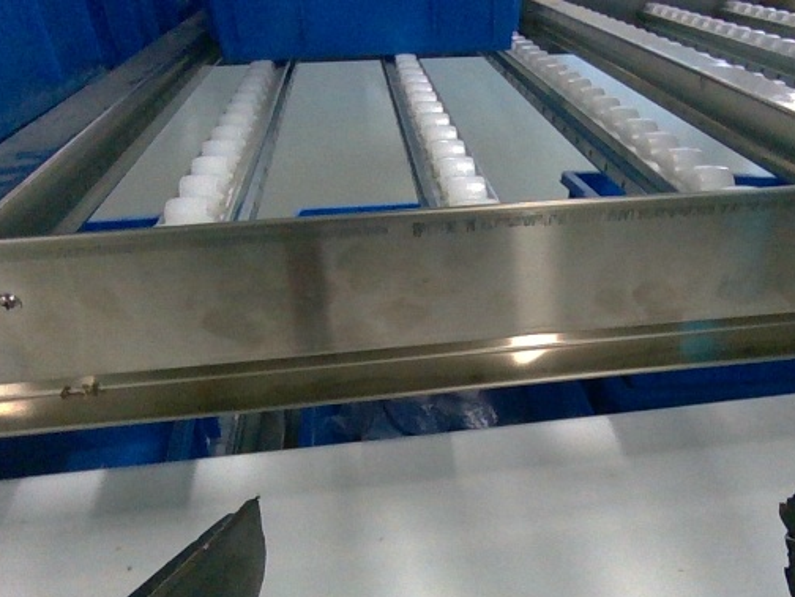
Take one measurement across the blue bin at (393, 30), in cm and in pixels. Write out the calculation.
True size ≈ 32.3 cm
Endpoints: (213, 30), (515, 30)
Size in pixels = 515 - 213 = 302 px
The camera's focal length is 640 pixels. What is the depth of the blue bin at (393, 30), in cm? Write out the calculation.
Distance from the camera = focal length · true size / size in pixels = 640 · 32.3 / 302 = 68.5 cm
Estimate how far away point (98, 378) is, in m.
0.287
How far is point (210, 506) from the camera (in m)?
0.368
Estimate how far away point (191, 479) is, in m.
0.381
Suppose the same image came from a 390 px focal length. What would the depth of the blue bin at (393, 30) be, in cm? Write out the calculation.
Distance from the camera = focal length · true size / size in pixels = 390 · 32.3 / 302 = 41.7 cm
